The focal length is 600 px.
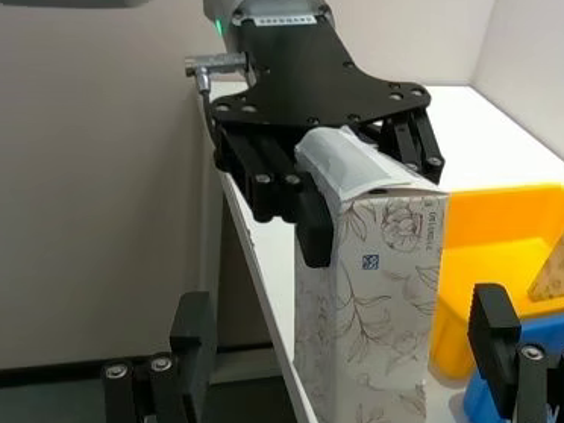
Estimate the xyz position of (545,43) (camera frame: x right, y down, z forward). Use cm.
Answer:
(38.4, -24.5, 85.4)

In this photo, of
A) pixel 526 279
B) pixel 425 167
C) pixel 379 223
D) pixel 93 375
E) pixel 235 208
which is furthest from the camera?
pixel 93 375

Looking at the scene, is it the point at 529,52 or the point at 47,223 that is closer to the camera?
the point at 529,52

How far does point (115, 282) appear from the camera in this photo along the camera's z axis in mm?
1177

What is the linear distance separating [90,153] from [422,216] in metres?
0.905

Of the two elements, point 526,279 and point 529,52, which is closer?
point 526,279

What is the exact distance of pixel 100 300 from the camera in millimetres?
1196

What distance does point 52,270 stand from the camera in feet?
3.713

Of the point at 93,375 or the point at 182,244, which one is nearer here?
the point at 182,244

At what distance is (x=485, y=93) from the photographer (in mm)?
1020

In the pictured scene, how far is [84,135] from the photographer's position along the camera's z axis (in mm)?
990

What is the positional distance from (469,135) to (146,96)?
508mm

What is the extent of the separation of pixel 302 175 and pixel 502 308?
87 mm

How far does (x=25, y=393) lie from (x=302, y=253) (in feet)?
4.102

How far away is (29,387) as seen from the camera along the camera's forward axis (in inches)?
50.43

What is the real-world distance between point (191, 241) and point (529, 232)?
67.6 cm

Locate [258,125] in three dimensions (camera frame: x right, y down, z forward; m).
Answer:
(-0.009, -0.033, 0.233)

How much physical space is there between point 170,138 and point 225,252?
10.50 inches

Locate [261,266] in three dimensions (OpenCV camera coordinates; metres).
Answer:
(-0.020, 0.057, 0.617)

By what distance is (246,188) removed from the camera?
225 mm

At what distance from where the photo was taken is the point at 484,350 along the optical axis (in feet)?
0.527

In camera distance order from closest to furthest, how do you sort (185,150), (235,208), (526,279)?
(526,279) < (235,208) < (185,150)

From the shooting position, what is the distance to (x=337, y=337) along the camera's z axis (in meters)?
0.196
